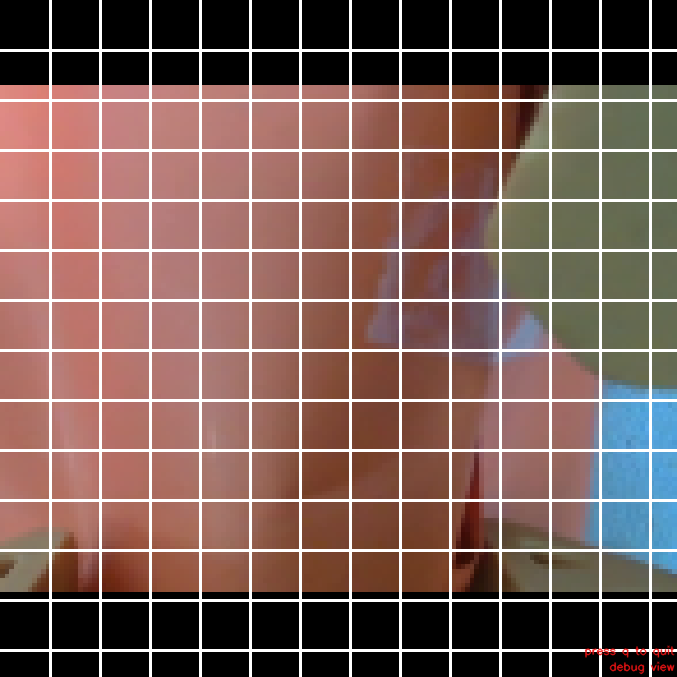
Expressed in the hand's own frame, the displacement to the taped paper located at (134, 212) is 1.6 cm left, 4.0 cm up and 1.6 cm forward.
